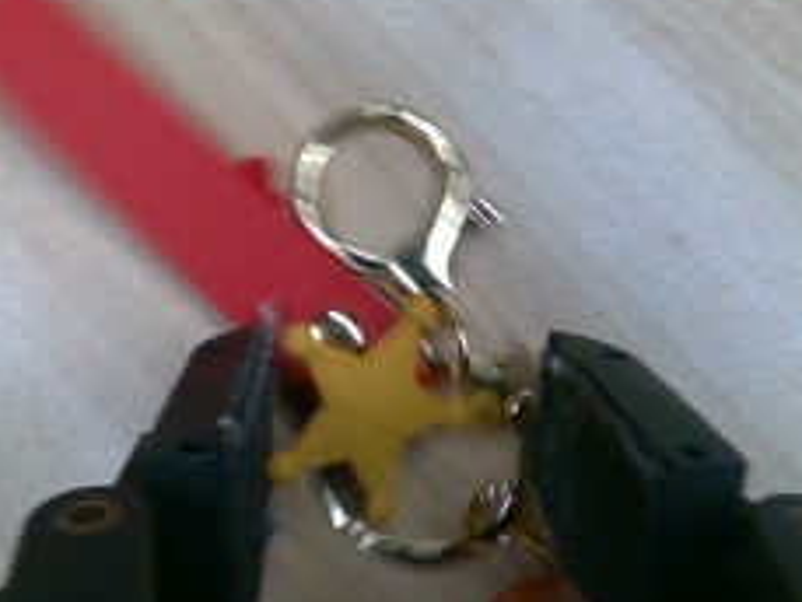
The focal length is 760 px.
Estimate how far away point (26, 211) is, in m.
0.11
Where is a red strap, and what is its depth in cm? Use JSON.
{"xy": [197, 204], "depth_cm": 10.5}
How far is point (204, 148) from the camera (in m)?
0.11
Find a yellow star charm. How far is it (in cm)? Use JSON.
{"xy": [376, 404], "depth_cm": 10.6}
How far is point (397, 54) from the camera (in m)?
0.11
